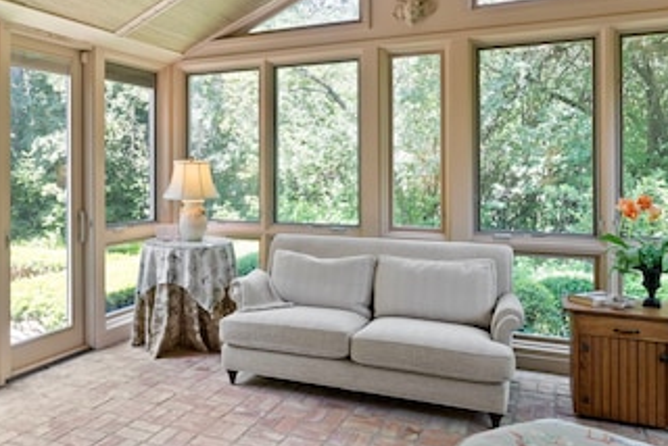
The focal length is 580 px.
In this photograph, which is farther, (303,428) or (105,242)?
(105,242)

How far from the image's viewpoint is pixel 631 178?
4210 millimetres

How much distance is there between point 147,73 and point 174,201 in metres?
1.19

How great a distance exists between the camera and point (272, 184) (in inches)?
196

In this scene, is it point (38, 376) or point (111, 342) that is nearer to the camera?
point (38, 376)

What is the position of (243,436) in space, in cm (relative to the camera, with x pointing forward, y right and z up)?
(316, -51, -112)

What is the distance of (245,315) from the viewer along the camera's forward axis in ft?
12.7

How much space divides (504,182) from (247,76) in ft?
7.45

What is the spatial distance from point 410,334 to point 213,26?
3.02m

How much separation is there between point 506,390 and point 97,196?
10.1ft

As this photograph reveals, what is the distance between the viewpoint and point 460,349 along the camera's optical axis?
3373 millimetres

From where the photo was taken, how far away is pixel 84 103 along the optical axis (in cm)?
421

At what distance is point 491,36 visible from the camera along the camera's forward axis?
4268 mm

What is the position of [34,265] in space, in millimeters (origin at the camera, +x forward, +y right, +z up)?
(3923, -2163, -308)

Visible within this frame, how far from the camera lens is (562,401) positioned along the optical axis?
3.88 metres

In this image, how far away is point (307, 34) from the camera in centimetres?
465

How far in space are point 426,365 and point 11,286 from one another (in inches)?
107

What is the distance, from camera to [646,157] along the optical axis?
416 centimetres

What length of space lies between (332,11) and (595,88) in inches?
78.5

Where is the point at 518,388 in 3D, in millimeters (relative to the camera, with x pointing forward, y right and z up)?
(4069, 1124, -1025)

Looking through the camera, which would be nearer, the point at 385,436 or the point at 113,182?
the point at 385,436
